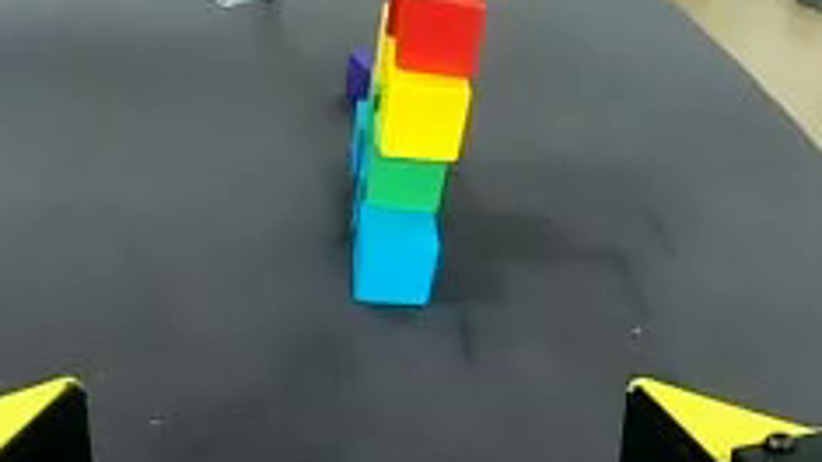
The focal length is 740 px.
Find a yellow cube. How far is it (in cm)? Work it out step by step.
Position in the image: (424, 106)
Opposite edges: (380, 107), (466, 121)
Apparent size = sqrt((466 - 380)**2 + (121 - 107)**2) = 87 px
Actual size ~ 3.3 cm
Distance from the camera = focal length * actual size / apparent size = 740 * 3.3 / 87 = 28.1 cm
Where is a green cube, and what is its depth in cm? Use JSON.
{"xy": [397, 183], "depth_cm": 28.8}
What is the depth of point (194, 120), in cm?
40.8
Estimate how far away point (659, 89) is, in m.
0.538
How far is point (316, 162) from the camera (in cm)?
38.7
